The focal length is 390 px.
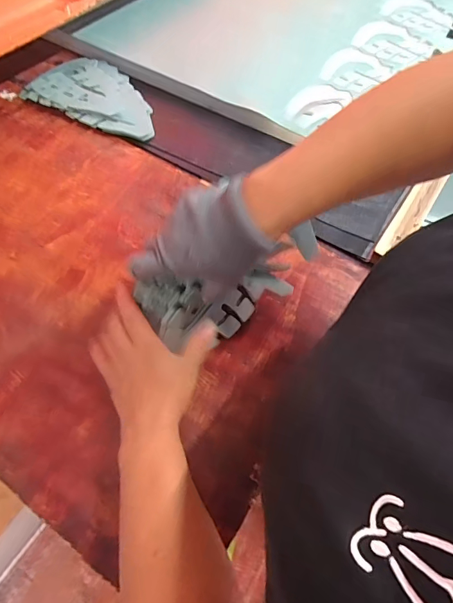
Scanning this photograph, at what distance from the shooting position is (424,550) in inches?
5.39

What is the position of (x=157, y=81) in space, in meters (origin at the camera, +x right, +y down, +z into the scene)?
(-0.114, -0.366, 0.641)

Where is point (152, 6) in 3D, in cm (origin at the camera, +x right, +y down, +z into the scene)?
(-13.7, -54.6, 71.4)

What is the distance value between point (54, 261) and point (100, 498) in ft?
0.913

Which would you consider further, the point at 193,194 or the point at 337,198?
the point at 193,194

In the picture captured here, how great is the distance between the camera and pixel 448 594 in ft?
0.411

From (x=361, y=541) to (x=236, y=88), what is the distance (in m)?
0.826

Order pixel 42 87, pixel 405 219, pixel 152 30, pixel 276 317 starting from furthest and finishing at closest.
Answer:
pixel 152 30, pixel 42 87, pixel 405 219, pixel 276 317

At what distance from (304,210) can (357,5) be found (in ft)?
2.382

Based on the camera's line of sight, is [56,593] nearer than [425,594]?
No

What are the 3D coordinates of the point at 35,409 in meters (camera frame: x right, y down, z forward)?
(-0.189, 0.107, 0.385)

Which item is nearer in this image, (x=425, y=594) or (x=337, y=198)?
(x=425, y=594)

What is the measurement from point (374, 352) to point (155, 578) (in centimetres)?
21.0

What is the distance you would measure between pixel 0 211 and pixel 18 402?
27.0 cm

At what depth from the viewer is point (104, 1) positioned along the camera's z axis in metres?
0.662

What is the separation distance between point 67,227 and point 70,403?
235 millimetres

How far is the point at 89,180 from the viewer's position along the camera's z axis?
544 mm

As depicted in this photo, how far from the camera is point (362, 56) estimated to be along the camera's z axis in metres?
0.672

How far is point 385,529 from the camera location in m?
0.151

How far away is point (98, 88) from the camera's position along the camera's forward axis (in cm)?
61.3

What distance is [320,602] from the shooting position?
0.513 ft

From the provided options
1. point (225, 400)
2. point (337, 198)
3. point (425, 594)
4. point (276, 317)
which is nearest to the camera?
point (425, 594)

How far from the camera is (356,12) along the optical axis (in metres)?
0.753
